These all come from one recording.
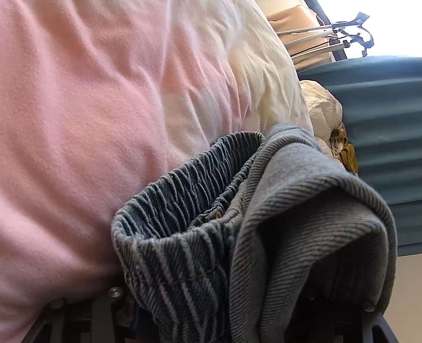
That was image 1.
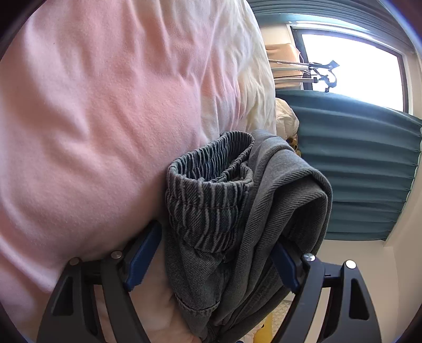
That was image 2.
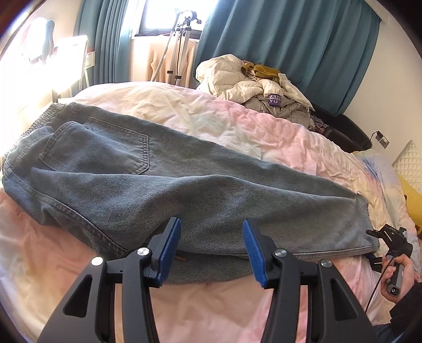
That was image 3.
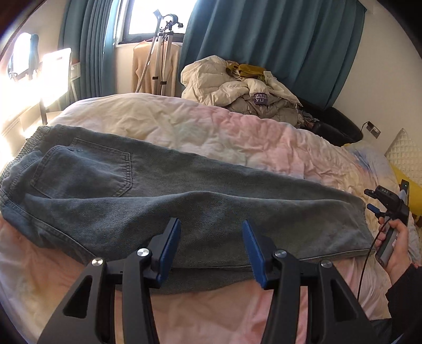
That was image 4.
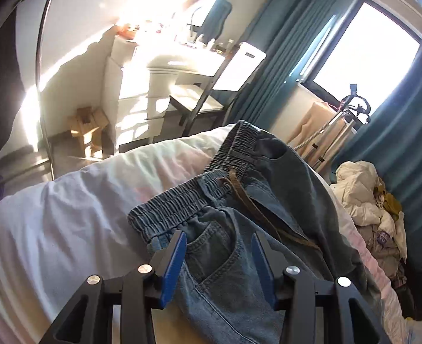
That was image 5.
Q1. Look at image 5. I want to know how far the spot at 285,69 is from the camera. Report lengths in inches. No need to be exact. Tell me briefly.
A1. About 49in from the camera.

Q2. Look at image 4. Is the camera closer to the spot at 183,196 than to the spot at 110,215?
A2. No.

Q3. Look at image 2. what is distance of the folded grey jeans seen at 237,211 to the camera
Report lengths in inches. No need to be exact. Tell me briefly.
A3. It's 3in away.

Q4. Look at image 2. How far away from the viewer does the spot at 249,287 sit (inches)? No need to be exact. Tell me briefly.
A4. The camera is 4in from the spot at 249,287.

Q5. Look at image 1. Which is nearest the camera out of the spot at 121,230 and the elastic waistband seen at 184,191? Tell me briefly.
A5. That's the spot at 121,230.

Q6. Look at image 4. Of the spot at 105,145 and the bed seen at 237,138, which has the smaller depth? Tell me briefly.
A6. The spot at 105,145 is closest.

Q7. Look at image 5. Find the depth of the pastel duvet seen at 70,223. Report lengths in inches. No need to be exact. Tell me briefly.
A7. Approximately 7in.

